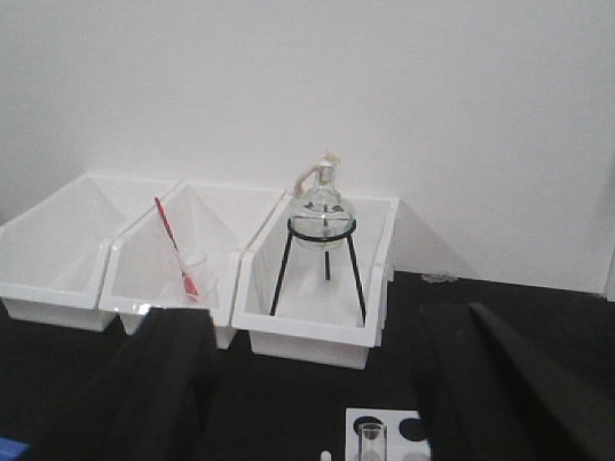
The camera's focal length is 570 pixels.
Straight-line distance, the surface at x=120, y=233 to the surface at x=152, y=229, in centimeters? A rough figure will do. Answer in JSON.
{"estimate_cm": 5}
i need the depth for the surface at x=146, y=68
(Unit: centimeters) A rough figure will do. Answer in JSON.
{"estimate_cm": 75}
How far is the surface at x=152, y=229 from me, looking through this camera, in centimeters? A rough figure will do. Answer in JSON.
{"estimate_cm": 72}
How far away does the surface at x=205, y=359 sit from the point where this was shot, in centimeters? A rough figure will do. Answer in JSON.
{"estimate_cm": 11}
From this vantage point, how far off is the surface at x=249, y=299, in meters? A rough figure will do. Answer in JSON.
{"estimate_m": 0.62}
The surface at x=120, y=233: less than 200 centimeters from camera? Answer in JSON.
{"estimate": true}
